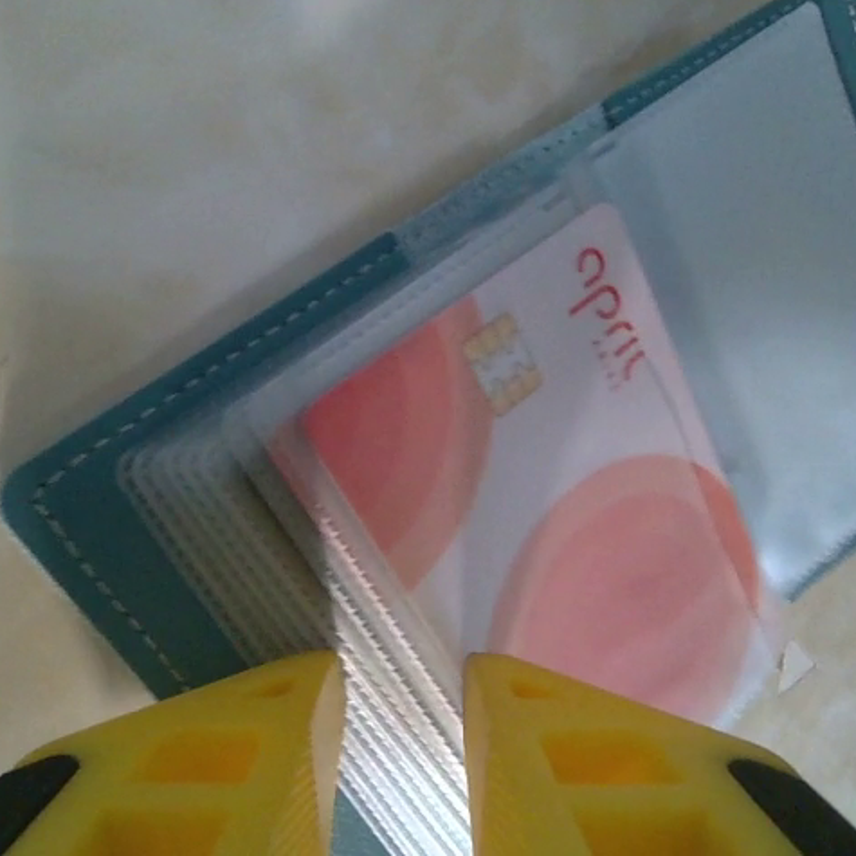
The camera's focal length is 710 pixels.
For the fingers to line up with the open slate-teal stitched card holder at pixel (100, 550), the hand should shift 3 centimeters to the left.
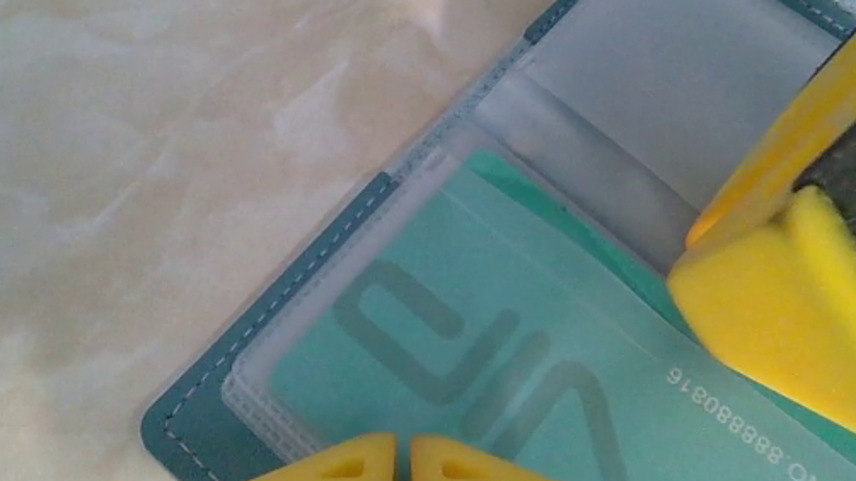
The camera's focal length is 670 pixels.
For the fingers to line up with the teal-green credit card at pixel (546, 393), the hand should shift 2 centimeters to the right.
